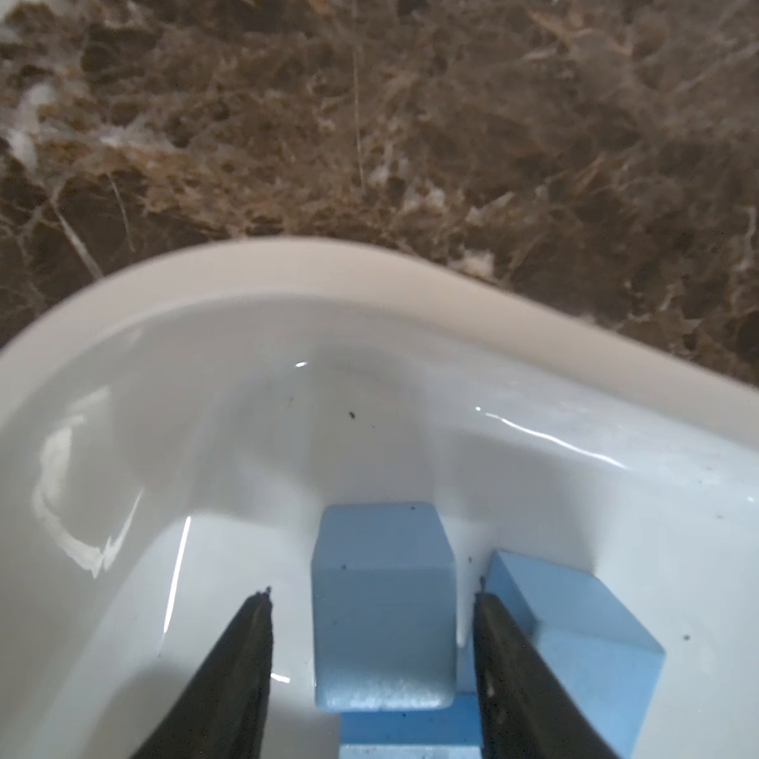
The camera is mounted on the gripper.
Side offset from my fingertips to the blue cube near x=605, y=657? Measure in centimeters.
Best guess: 4.8 cm right.
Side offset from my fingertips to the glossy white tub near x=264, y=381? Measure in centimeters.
Best guess: 2.8 cm left.
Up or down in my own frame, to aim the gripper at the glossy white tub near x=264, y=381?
Move the gripper up.
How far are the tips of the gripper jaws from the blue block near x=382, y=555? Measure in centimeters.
Around 1.7 cm, I'd say.
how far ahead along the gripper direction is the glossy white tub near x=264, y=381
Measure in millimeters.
The glossy white tub near x=264, y=381 is 35 mm ahead.
